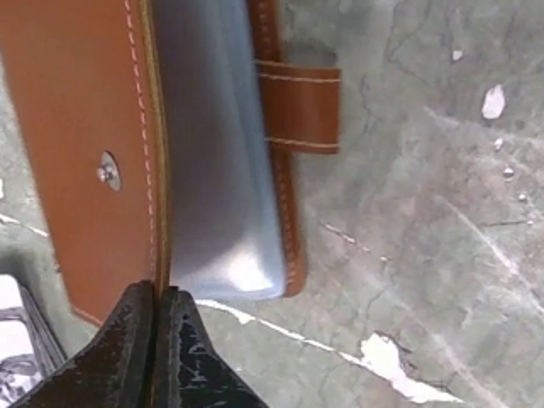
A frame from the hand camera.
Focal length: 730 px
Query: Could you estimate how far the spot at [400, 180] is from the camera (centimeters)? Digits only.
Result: 19.9
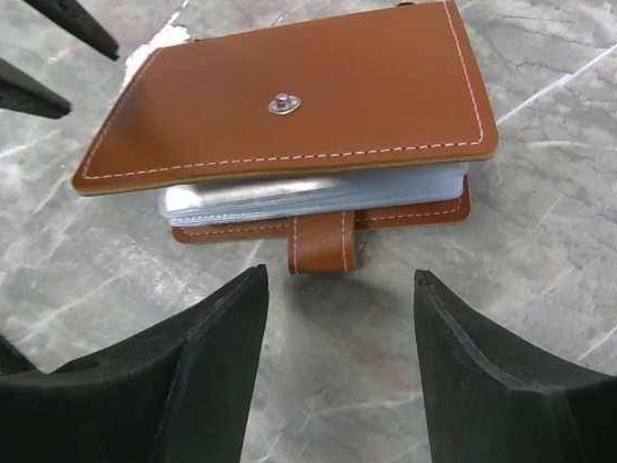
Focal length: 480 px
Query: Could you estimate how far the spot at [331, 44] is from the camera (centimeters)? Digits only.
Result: 14.4
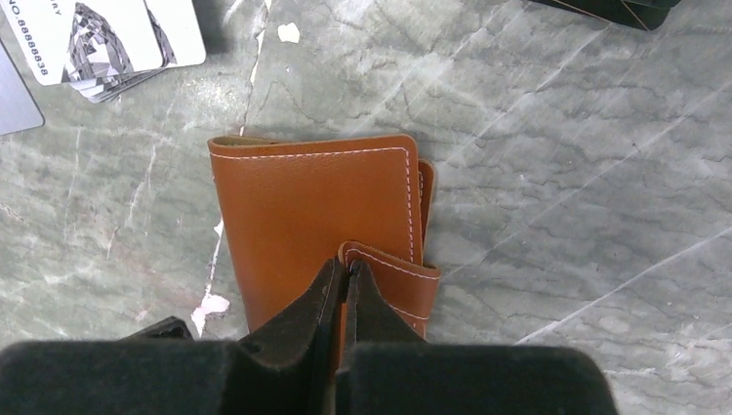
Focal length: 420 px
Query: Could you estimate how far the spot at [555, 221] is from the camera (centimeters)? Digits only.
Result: 14.1
